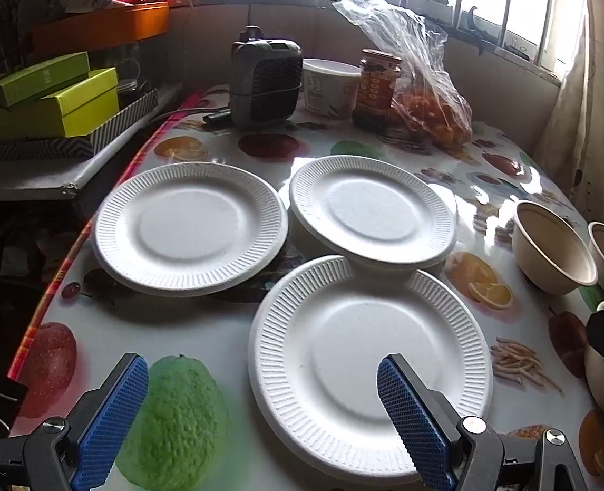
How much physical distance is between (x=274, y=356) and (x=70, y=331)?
15.4cm

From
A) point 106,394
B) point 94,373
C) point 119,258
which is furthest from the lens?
point 119,258

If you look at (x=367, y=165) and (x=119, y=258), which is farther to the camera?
(x=367, y=165)

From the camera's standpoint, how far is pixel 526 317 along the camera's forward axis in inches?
9.93

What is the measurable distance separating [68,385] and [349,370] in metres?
0.19

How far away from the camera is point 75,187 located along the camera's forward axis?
13.39 inches

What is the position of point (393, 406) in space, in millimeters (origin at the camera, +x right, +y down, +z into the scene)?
(32, 53, 96)

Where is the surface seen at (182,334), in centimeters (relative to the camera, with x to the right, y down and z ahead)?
(-8.1, 6.1, 20.6)

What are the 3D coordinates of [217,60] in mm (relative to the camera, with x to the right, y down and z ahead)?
(-183, -442, 662)

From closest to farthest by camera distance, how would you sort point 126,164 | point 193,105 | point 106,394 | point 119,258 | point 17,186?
point 106,394
point 119,258
point 17,186
point 126,164
point 193,105

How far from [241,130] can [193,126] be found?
0.244 feet

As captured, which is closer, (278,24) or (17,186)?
(17,186)

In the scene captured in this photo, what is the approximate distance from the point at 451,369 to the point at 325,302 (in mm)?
108

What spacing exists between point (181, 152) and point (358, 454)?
38.4 centimetres

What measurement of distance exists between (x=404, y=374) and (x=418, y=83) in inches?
21.69

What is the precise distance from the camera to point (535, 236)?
0.32 metres

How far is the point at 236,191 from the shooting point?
31.9 centimetres

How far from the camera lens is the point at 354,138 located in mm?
477

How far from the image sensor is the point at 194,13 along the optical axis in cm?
58.0

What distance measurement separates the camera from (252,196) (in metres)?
0.31

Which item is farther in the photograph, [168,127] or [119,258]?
[168,127]

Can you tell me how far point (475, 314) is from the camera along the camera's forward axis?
0.25 meters

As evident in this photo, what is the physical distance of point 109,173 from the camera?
44.0 cm
